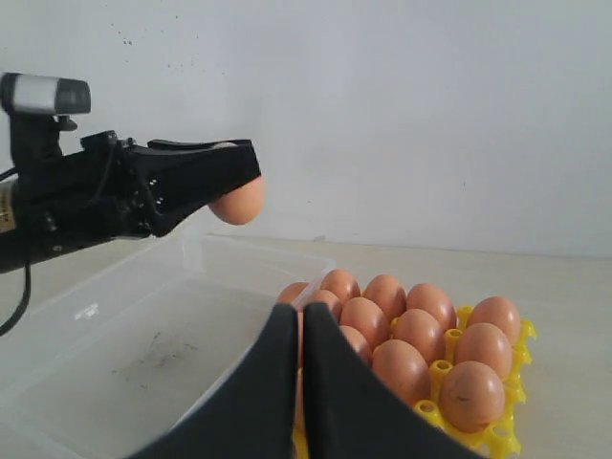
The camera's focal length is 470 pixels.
Of the point at (135, 445) and the point at (165, 368), the one farther from the camera is the point at (165, 368).
From the lens, the point at (536, 435) is about 36.9 centimetres away.
The real-world distance between the point at (303, 103) and the point at (608, 120) is approximately 37.5 centimetres.
Between the point at (608, 120) and the point at (523, 428), the one lying at greater depth is the point at (608, 120).
The point at (303, 103) is at a depth of 65.5 centimetres.
